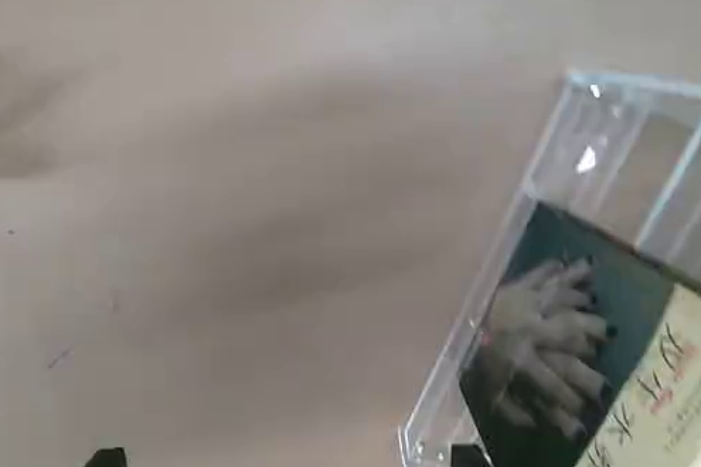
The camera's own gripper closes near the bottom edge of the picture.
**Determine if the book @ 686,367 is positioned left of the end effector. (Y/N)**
N

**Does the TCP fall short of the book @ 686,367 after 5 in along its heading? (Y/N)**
N

